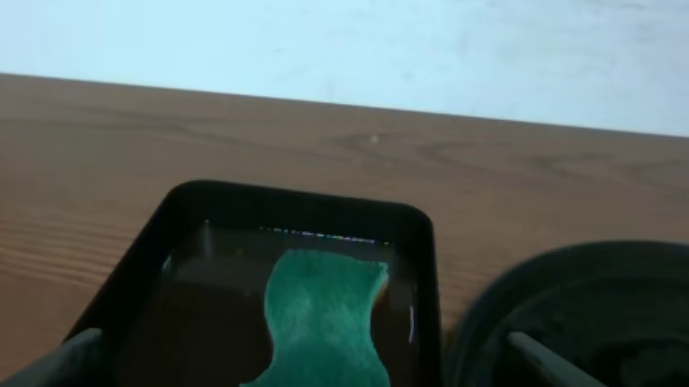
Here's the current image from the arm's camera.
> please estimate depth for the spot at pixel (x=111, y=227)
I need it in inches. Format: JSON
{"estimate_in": 15.1}
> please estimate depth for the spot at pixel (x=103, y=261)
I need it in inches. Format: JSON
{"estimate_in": 13.8}
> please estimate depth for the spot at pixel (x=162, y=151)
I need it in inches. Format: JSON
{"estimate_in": 19.2}
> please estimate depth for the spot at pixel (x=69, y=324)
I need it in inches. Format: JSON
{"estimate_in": 11.9}
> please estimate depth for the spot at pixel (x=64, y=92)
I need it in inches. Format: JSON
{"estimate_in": 23.2}
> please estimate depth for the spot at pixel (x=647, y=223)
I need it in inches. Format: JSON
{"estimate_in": 17.8}
